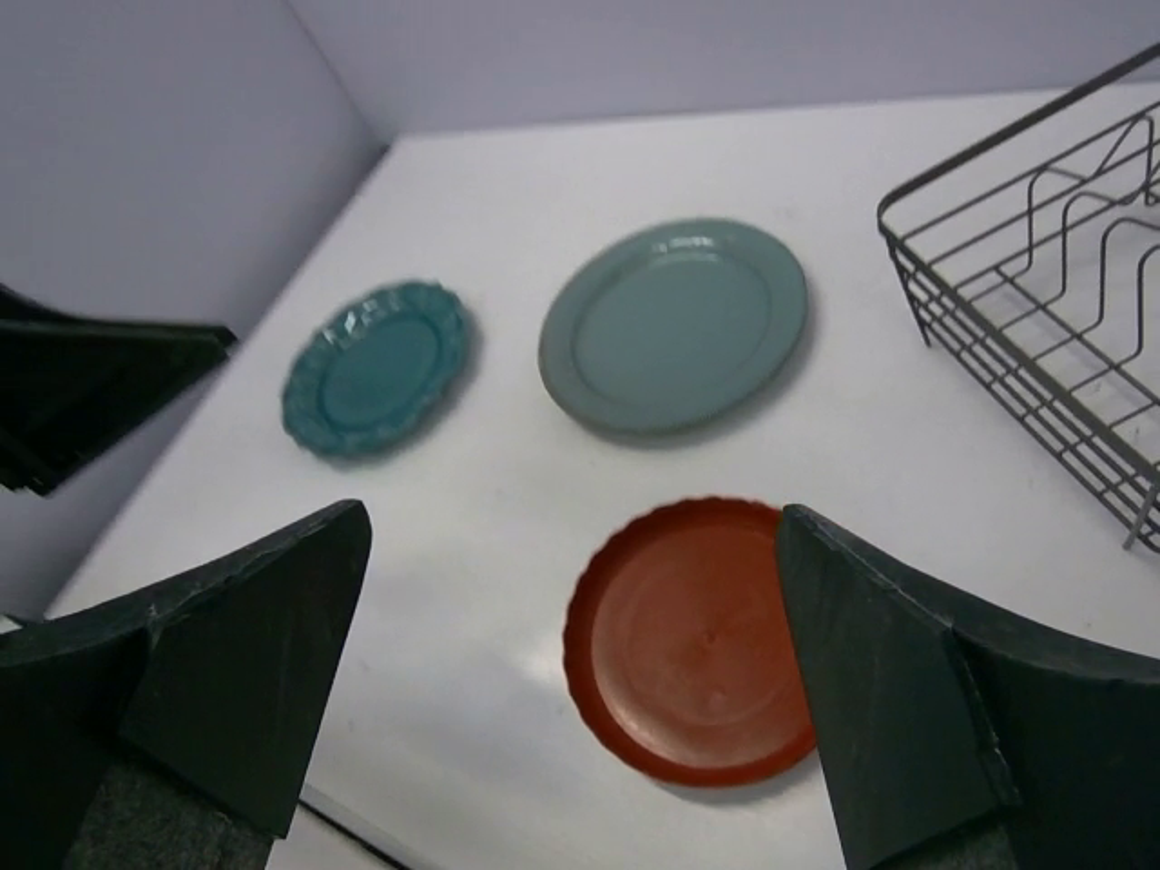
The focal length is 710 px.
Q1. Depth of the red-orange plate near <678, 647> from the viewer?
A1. That's 0.432 meters.

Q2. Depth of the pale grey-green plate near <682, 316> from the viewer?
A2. That's 0.575 meters.

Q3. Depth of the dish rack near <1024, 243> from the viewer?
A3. That's 0.505 meters.

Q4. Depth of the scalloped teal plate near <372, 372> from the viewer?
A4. That's 0.685 meters.

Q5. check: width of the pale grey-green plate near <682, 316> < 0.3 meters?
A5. Yes.

